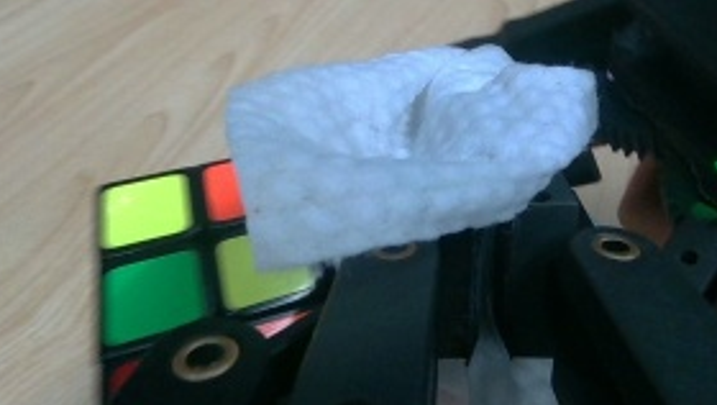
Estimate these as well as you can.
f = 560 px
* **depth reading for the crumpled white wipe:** 9.2 cm
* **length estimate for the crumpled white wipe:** 5.6 cm
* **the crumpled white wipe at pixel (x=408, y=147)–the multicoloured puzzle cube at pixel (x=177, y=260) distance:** 4.6 cm
